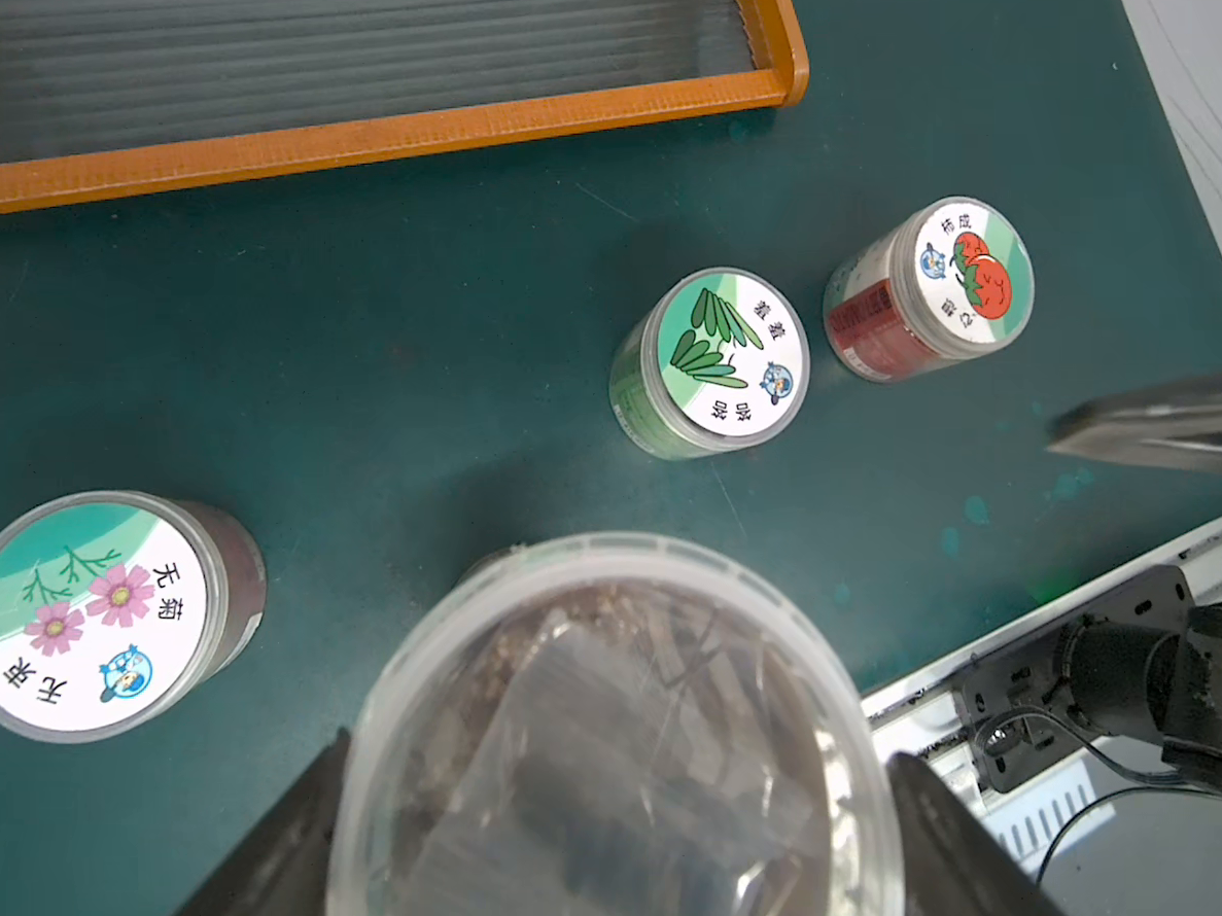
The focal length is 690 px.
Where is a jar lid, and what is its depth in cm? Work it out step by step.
Location: (93, 594)
Endpoints: (51, 502), (126, 728)
Size in pixels = √((126 − 51)² + (728 − 502)²) = 238 px
True size ≈ 8.1 cm
Distance = focal length × true size ÷ size in pixels = 690 × 8.1 ÷ 238 = 23.5 cm
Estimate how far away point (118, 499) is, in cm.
25.9
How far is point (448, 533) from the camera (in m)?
0.370
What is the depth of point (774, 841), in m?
0.082
